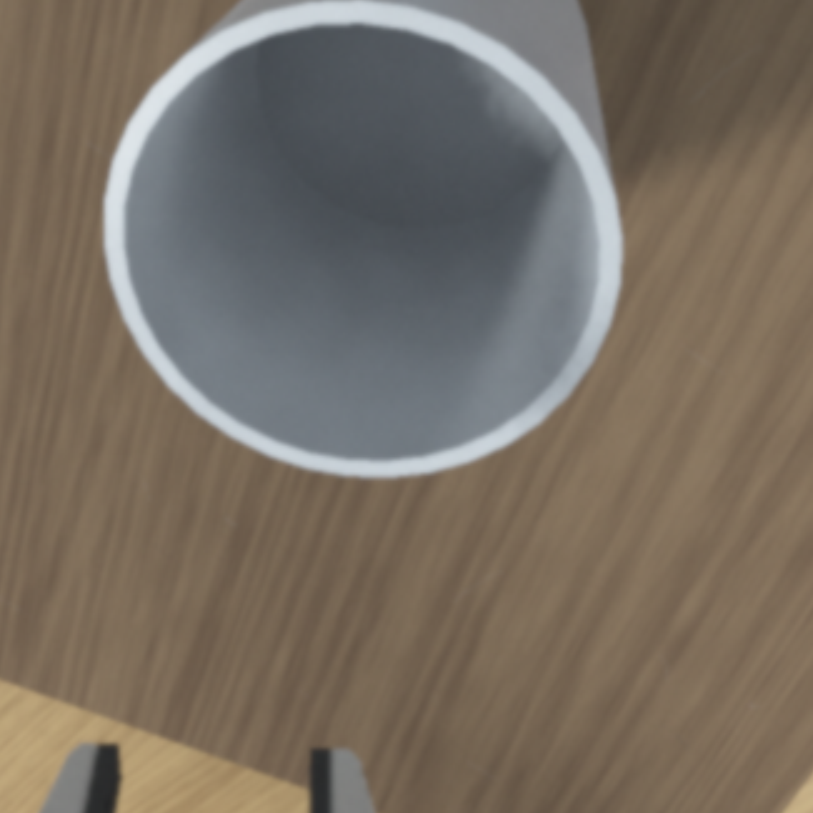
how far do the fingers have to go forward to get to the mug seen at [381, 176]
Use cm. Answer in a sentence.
The remaining forward travel before the fingers are even with the mug seen at [381, 176] is 16 cm.
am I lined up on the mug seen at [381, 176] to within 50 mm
yes
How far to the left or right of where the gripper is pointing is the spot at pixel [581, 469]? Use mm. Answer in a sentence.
The arm's lateral step to align the jaws with the spot at pixel [581, 469] is 79 mm right.
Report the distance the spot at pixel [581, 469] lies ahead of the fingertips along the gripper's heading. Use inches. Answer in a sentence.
To be level with the spot at pixel [581, 469], the gripper must still advance 6 in.
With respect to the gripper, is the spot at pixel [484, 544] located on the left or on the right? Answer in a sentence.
Relative to the gripper, the spot at pixel [484, 544] is on the right.
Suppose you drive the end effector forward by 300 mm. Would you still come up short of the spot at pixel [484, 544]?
no
